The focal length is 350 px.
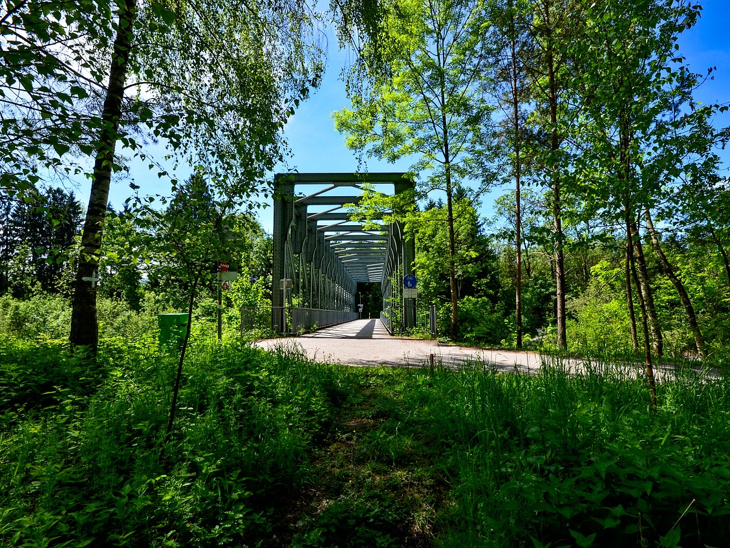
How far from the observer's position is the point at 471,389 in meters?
3.73

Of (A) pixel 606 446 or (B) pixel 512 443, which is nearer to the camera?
(A) pixel 606 446

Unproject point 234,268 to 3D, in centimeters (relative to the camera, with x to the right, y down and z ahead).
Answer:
(-139, -6, 376)

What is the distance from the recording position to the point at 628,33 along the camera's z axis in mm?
3258

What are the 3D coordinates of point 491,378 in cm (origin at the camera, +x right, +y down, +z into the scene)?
(146, 120, 393)

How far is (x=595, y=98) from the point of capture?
3.45 meters

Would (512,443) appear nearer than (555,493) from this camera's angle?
No

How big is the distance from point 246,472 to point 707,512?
110 inches

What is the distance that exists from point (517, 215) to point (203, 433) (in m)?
10.6

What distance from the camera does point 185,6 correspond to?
5692 millimetres

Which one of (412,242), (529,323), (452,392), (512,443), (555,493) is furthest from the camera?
(529,323)

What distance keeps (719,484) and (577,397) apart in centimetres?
162

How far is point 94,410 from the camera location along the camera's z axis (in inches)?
129

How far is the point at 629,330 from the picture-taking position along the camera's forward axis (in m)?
10.7

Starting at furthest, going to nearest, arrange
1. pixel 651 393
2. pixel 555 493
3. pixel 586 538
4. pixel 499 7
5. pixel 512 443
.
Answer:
pixel 499 7
pixel 651 393
pixel 512 443
pixel 555 493
pixel 586 538

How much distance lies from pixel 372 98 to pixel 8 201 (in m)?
8.31

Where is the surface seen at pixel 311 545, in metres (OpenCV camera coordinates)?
(-0.31, 1.58, 2.04)

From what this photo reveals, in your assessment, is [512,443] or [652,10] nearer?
[512,443]

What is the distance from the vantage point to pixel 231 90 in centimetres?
593

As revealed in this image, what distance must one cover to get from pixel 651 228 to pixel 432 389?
5.75 meters

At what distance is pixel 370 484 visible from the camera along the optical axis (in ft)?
8.89

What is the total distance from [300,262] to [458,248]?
923cm

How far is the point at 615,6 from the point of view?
3092 millimetres
